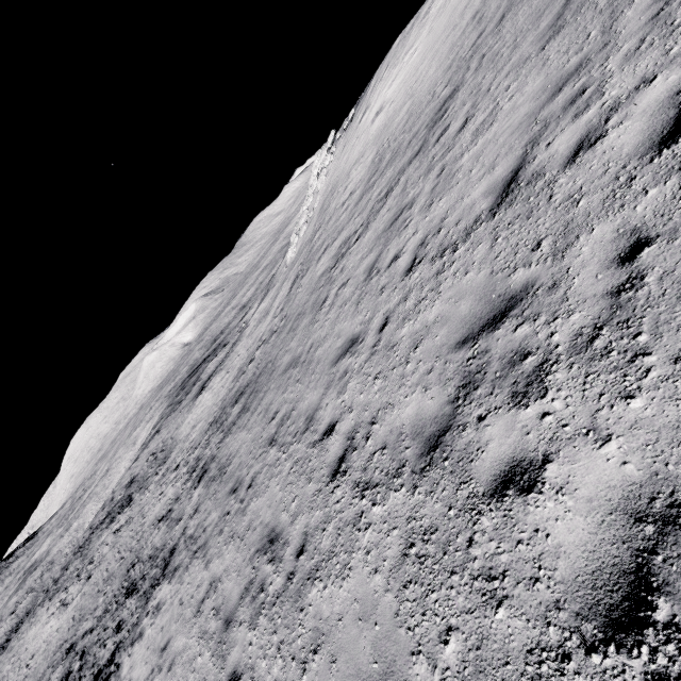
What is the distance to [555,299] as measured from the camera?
11.7ft

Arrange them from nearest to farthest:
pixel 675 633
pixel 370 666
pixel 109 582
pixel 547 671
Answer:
pixel 675 633 → pixel 547 671 → pixel 370 666 → pixel 109 582

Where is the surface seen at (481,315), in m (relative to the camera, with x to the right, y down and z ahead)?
(1.84, -0.33, 4.44)

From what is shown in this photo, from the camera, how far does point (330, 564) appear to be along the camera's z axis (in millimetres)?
4707

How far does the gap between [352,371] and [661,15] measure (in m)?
6.59

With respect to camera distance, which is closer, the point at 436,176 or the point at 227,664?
the point at 227,664

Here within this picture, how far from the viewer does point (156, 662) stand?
29.0 ft

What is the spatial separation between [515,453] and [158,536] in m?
19.6

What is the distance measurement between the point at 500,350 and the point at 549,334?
0.56m

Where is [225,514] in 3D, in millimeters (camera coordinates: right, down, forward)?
(-3343, 5038, 9859)

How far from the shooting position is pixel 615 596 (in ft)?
7.00

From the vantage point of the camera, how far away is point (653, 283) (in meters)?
2.81

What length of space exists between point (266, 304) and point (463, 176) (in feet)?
70.0

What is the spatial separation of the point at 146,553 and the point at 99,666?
439 cm

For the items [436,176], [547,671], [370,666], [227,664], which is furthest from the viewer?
[436,176]

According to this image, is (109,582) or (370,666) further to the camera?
(109,582)

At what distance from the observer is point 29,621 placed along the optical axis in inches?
1268

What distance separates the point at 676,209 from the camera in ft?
9.63

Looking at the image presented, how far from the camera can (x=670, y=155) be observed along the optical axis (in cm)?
321

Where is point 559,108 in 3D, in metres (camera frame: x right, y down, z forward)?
(3.31, -3.52, 5.15)

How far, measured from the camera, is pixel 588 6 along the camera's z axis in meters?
5.82

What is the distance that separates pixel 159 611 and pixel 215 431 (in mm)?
8264

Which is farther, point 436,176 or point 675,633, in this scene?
point 436,176
